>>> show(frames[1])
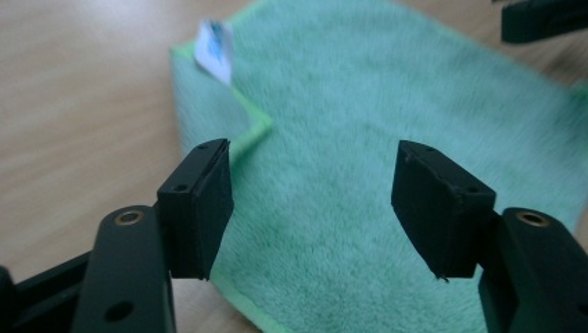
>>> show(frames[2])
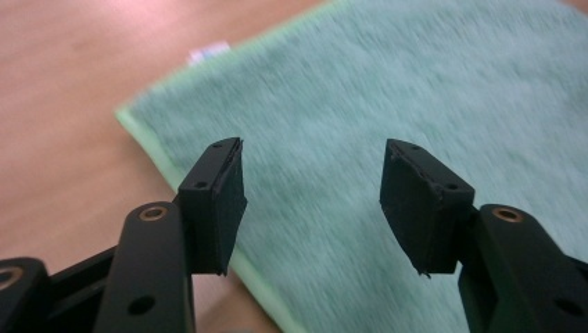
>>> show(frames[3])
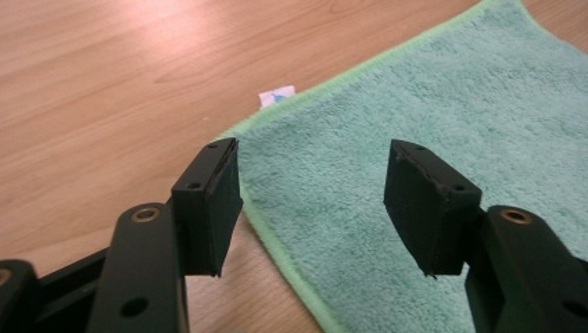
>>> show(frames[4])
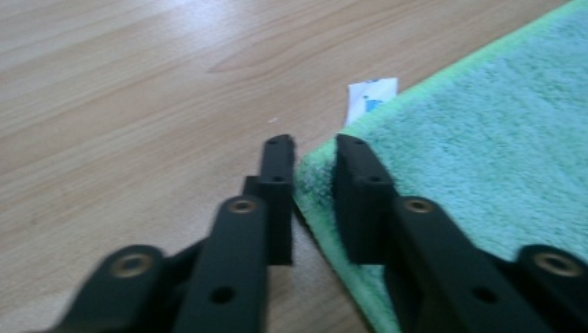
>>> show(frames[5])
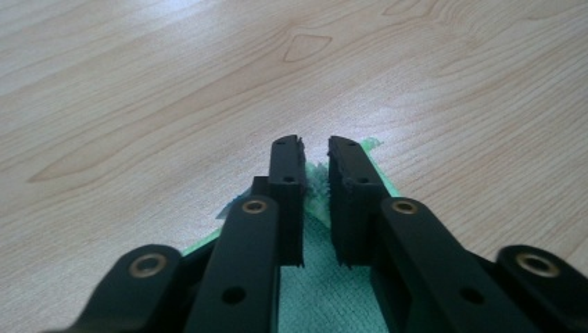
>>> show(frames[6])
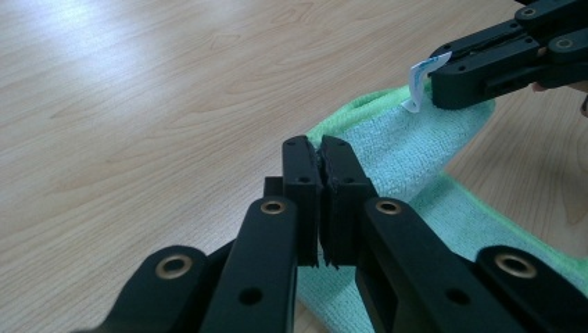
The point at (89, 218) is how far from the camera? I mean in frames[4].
10.4 cm
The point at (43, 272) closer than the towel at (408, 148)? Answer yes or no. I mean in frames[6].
no
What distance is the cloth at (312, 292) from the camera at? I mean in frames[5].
11.4 cm
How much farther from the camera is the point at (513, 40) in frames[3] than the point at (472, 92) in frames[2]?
5.2 cm
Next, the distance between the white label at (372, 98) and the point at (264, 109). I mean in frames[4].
4.7 cm
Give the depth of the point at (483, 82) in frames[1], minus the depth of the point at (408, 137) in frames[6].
10.2 cm
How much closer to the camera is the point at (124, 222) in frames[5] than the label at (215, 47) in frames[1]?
6.7 cm
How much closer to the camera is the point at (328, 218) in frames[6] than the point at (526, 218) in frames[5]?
5.0 cm
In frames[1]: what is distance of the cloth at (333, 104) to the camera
19.5 cm
